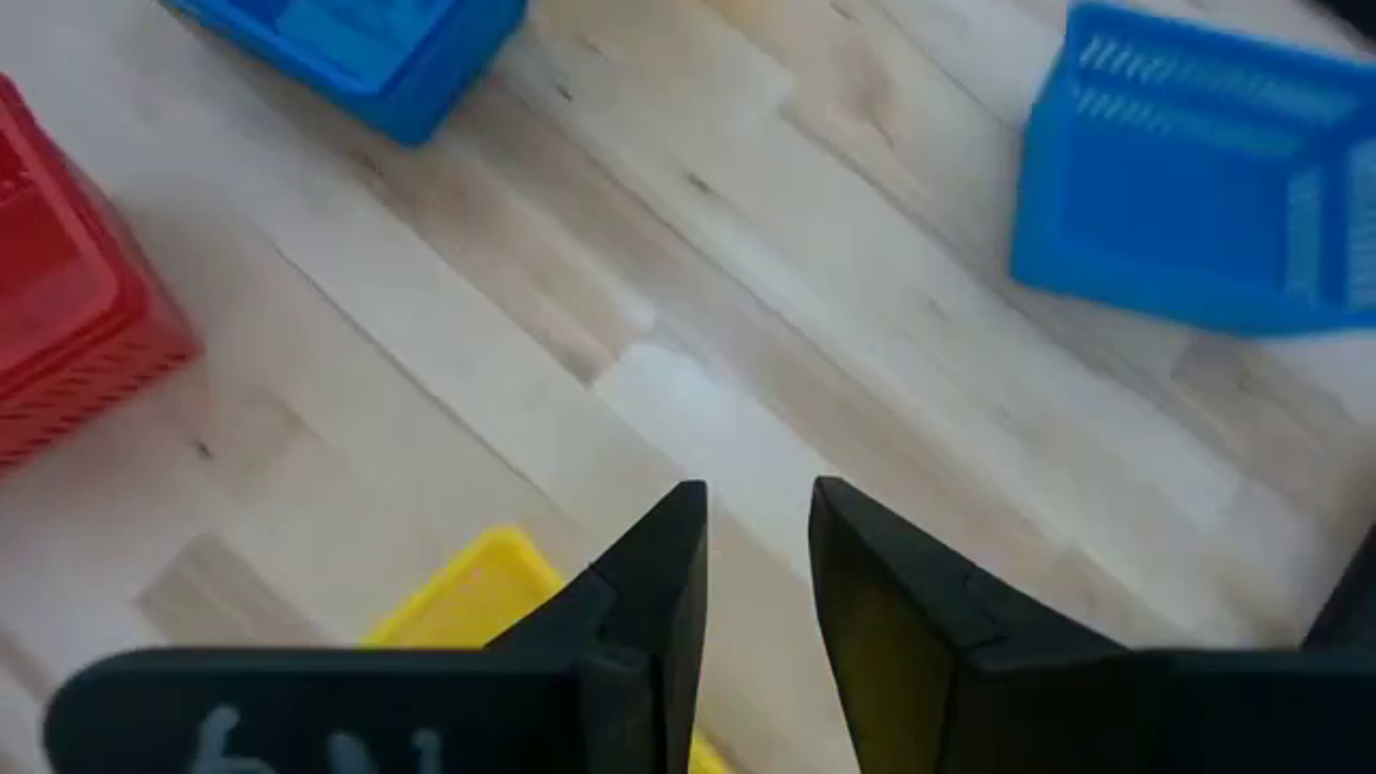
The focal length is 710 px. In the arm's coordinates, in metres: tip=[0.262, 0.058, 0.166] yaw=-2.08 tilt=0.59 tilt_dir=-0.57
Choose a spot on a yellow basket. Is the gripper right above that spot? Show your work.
Yellow basket: at (499, 579)
Where the gripper would land: (700, 540)
Offset right in the picture ≈ -0.073 m
Offset up in the picture ≈ -0.015 m
Picture right, in the arm's axes = (cos(yaw), sin(yaw)) = (cos(-2.08), sin(-2.08)) = (-0.487, -0.873)
Picture up, in the arm's axes = (-sin(yaw), cos(yaw)) = (0.873, -0.487)
Move = offset right * picture right + offset up * picture up = -0.073 * (-0.487, -0.873) + (-0.015) * (0.873, -0.487) = (0.022, 0.071) m
New position = tip + move = (0.262, 0.058) + (0.022, 0.071) = (0.284, 0.129) m
Length of the move = sqrt(0.022^2 + 0.071^2) = 0.074 m
Lined up (within 0.02 m)? 0.074 >= 0.02, so no
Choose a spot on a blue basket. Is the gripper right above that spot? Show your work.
Blue basket: at (1196, 194)
Where the gripper would land: (700, 540)
Offset right in the picture ≈ 0.235 m
Offset up in the picture ≈ 0.160 m
Picture right, in the arm's axes = (cos(yaw), sin(yaw)) = (cos(-2.08), sin(-2.08)) = (-0.487, -0.873)
Picture up, in the arm's axes = (-sin(yaw), cos(yaw)) = (0.873, -0.487)
Move = offset right * picture right + offset up * picture up = 0.235 * (-0.487, -0.873) + 0.160 * (0.873, -0.487) = (0.025, -0.283) m
New position = tip + move = (0.262, 0.058) + (0.025, -0.283) = (0.287, -0.225) m
Length of the move = sqrt(0.025^2 + (-0.283)^2) = 0.284 m
Lined up (within 0.02 m)? 0.284 >= 0.02, so no
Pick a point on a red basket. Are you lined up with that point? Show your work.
Red basket: at (97, 336)
Where the gripper would land: (700, 540)
Offset right in the picture ≈ -0.200 m
Offset up in the picture ≈ 0.061 m
Picture right, in the arm's axes = (cos(yaw), sin(yaw)) = (cos(-2.08), sin(-2.08)) = (-0.487, -0.873)
Picture up, in the arm's axes = (-sin(yaw), cos(yaw)) = (0.873, -0.487)
Move = offset right * picture right + offset up * picture up = -0.200 * (-0.487, -0.873) + 0.061 * (0.873, -0.487) = (0.151, 0.145) m
New position = tip + move = (0.262, 0.058) + (0.151, 0.145) = (0.413, 0.203) m
Length of the move = sqrt(0.151^2 + 0.145^2) = 0.209 m
Lined up (within 0.02 m)? 0.209 >= 0.02, so no
